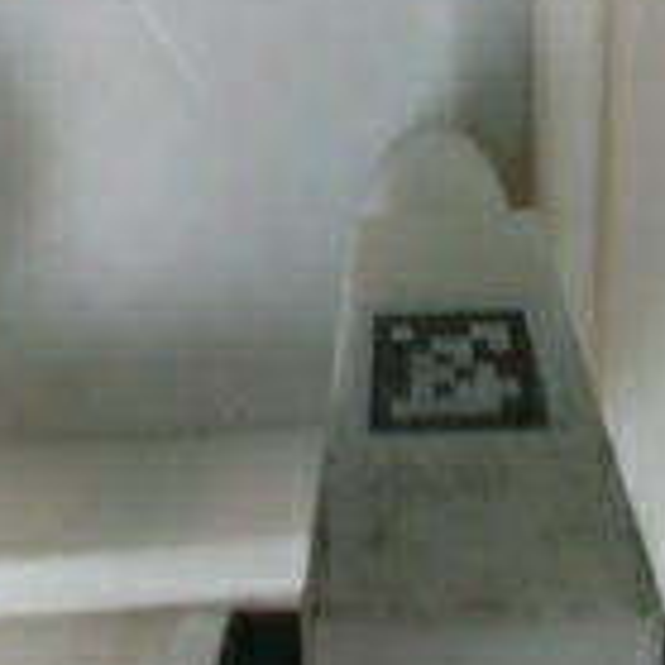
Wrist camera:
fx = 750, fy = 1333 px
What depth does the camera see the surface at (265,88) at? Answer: 14.5 cm
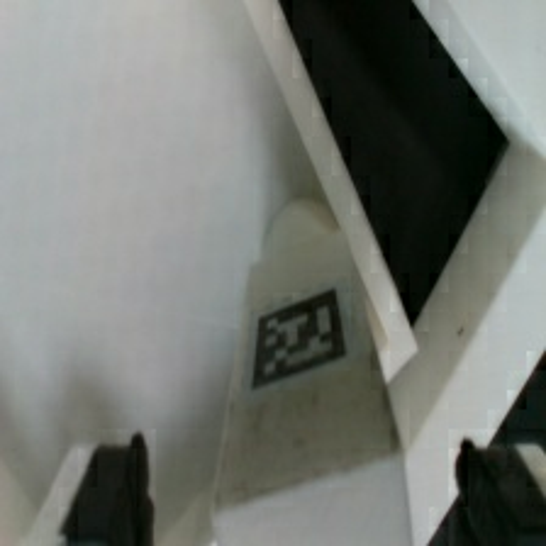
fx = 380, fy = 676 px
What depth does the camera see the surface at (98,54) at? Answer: 13.2 cm
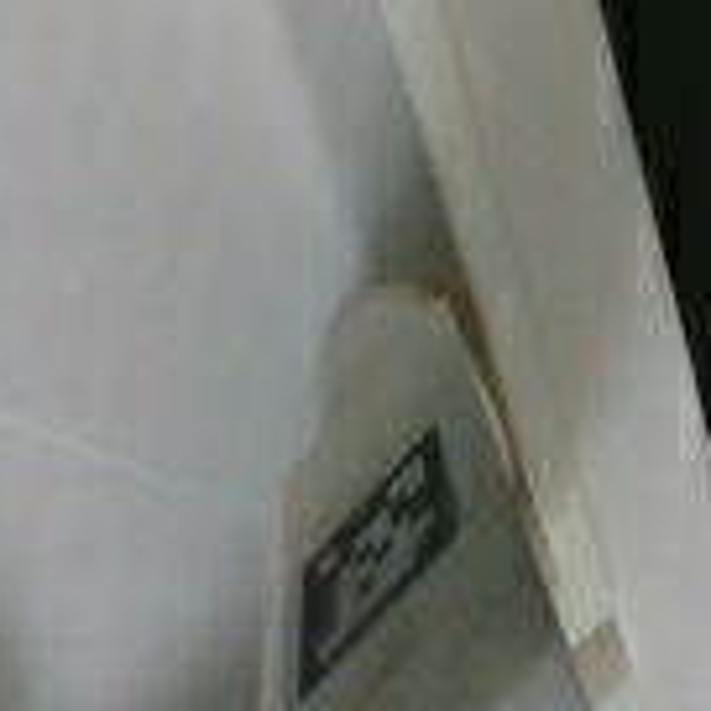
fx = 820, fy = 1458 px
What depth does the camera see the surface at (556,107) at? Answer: 12.3 cm
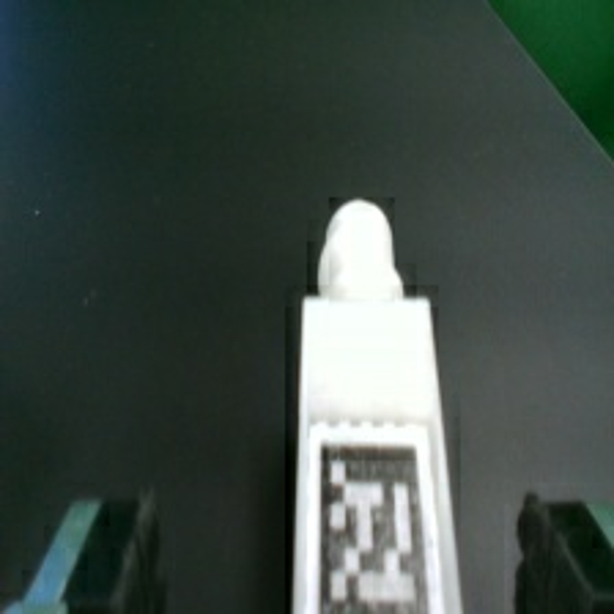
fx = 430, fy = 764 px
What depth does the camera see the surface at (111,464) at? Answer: 12.3 cm
